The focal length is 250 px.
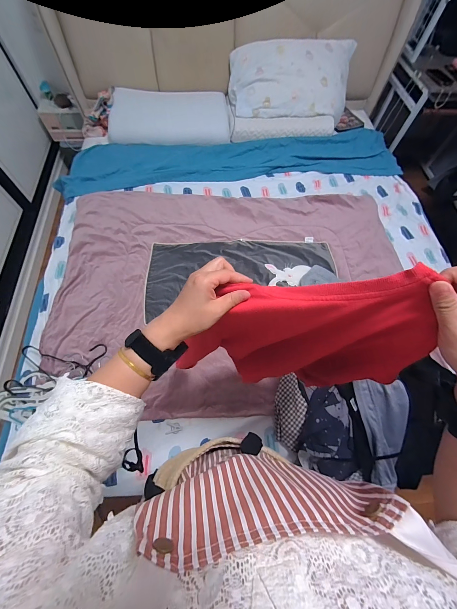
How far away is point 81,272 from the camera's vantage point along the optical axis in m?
0.960

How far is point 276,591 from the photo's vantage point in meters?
0.160

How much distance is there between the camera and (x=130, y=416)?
0.304 m

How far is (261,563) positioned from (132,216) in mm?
1178

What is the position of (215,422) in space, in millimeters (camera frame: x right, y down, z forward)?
(-41, 377, 781)

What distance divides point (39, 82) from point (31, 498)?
2187mm

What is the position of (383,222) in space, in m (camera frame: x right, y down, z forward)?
(0.729, -0.386, 1.156)

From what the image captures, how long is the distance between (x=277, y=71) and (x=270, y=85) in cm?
5.9

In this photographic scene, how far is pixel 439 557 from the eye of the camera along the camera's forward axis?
0.599 feet

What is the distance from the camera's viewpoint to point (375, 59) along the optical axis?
4.515 ft

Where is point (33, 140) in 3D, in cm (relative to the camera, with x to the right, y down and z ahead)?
(-121.2, -102.4, 153.0)

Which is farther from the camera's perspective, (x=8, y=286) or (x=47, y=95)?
(x=47, y=95)

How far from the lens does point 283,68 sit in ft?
3.993

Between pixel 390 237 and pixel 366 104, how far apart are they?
1015mm

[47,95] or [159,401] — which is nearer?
[159,401]

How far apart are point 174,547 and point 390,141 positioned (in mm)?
2114

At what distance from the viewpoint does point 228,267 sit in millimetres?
343

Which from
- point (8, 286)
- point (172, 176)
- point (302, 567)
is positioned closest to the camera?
point (302, 567)

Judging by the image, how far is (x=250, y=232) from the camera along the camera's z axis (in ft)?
3.543

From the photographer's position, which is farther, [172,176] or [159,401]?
[172,176]

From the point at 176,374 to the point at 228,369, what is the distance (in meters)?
0.178

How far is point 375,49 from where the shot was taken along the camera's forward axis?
1.346 metres

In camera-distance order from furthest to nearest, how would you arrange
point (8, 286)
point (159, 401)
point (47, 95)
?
1. point (47, 95)
2. point (8, 286)
3. point (159, 401)
